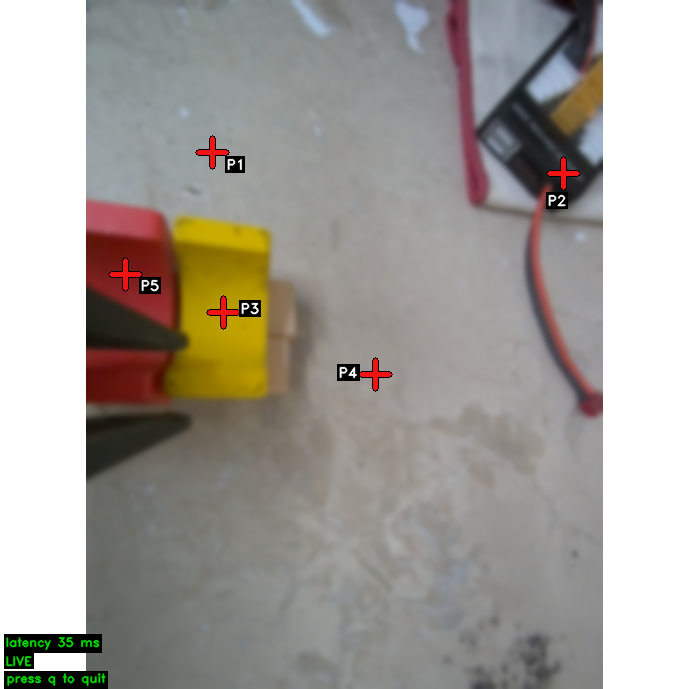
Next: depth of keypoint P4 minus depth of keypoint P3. 52 mm
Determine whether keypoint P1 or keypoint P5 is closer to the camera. Keypoint P5
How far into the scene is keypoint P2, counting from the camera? 186 mm
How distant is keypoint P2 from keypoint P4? 154 mm
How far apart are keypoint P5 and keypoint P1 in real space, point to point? 87 mm
